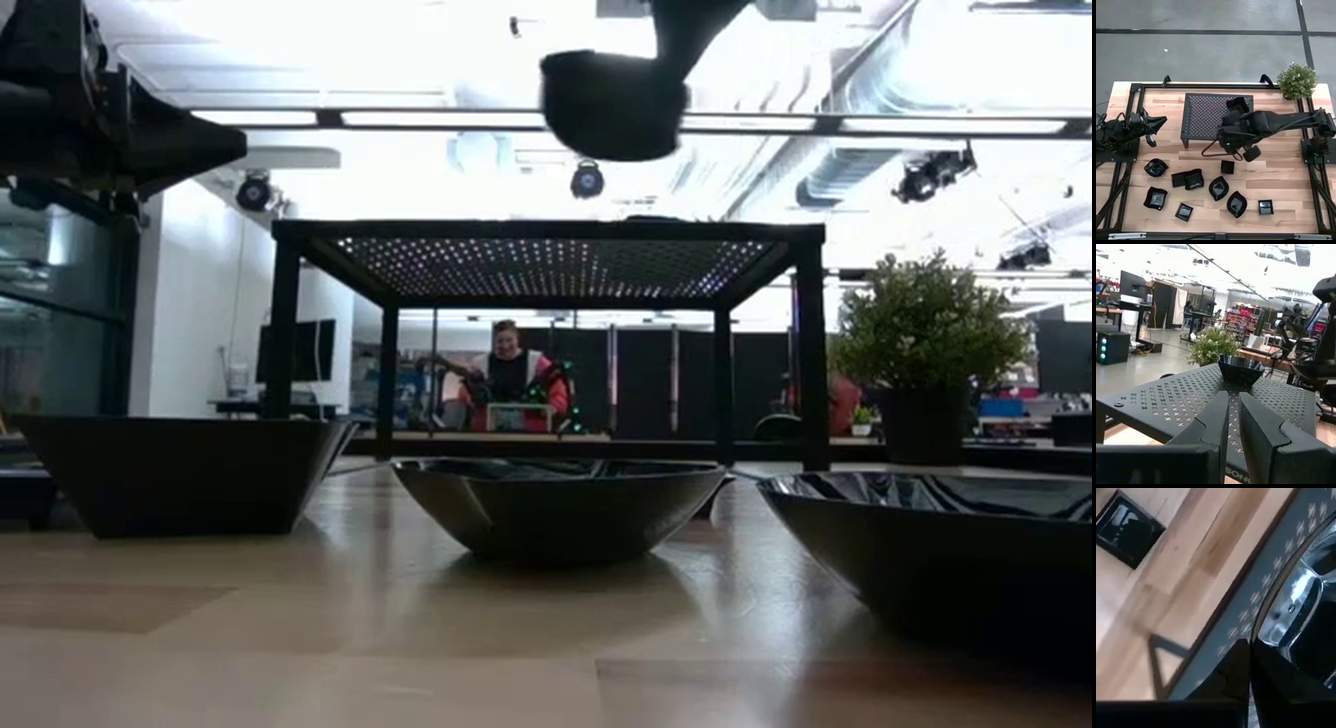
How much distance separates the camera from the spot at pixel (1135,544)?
About 11.1 in.

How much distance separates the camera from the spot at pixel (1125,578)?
About 11.6 in.

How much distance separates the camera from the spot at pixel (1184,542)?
About 12.0 in.

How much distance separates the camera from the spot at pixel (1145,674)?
About 13.3 in.

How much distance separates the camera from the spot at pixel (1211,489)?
About 11.7 in.

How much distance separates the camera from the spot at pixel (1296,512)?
About 6.9 in.

